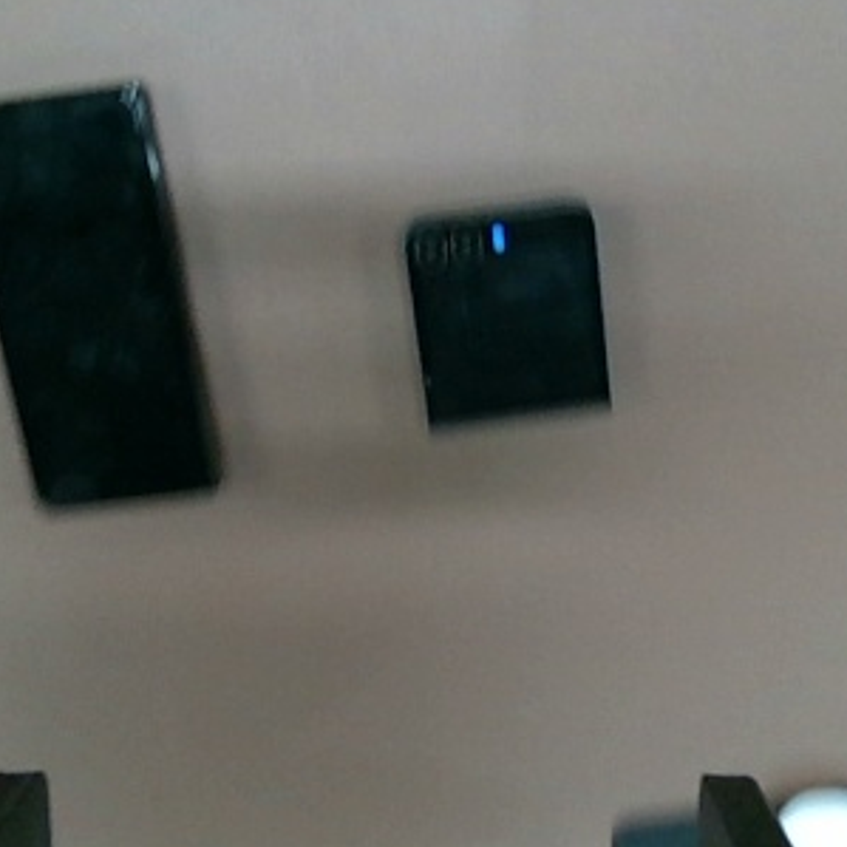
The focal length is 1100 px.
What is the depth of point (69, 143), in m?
0.385
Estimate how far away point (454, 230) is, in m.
0.399
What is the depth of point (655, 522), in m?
0.456
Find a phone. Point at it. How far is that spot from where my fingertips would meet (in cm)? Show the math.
Where the fingertips would meet: pixel (376, 801), depth ~ 16.4 cm
Phone: pixel (60, 174), depth ~ 38.9 cm
Forward = object depth - fingertip depth = 38.9 - 16.4 = 22.5 cm
Right of the fingertips ~ -12.6 cm
Down from the fingertips ~ -13.8 cm
Straight-line distance = sqrt(forward**2 + right**2 + down**2) = sqrt(22.5**2 + (-12.6)**2 + (-13.8)**2) = 29.2 cm
